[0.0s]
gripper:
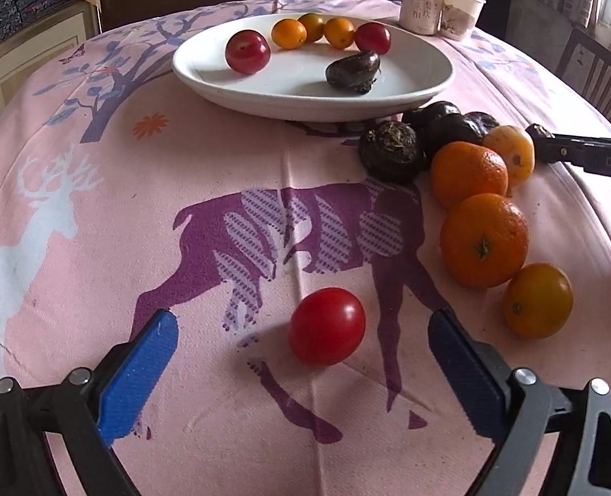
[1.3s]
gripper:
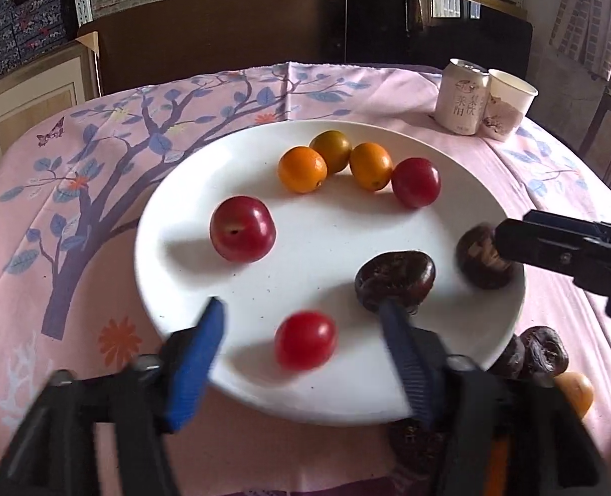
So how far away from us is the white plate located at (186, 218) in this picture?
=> 8.2 inches
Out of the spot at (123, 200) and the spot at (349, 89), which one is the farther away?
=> The spot at (349, 89)
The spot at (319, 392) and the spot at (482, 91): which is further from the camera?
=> The spot at (482, 91)
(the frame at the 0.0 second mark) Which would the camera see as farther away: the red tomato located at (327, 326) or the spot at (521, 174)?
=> The spot at (521, 174)
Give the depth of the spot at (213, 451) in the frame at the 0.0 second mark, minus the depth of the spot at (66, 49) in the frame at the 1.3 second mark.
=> -20.7 inches
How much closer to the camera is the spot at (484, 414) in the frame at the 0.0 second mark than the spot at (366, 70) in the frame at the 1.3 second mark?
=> 15.9 inches
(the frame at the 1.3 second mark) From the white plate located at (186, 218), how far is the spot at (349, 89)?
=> 12.7 inches
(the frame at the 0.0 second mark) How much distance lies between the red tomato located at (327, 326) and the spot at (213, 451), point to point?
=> 2.7 inches
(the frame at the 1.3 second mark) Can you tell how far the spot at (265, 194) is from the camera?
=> 9.4 inches
